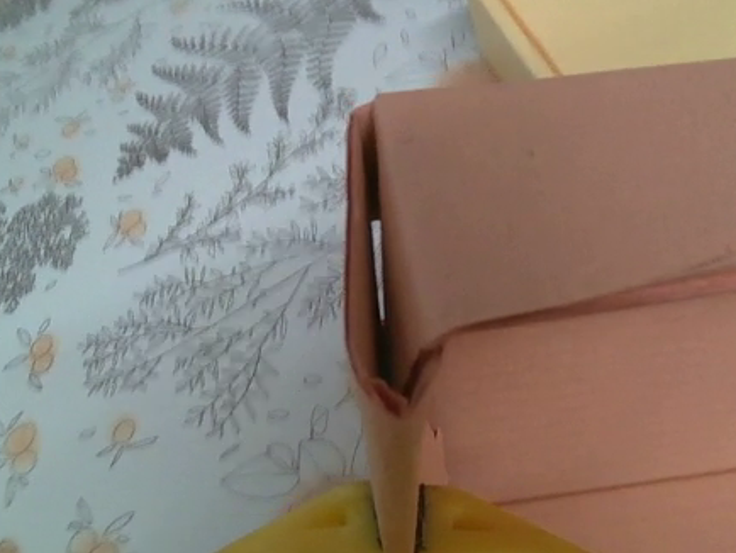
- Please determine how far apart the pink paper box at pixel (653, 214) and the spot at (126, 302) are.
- 9.2 inches.
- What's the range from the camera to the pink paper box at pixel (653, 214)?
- 2.3 inches.
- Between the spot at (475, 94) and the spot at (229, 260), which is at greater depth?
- The spot at (229, 260).
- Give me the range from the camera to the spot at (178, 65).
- 12.9 inches.
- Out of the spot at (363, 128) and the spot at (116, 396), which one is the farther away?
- The spot at (116, 396).
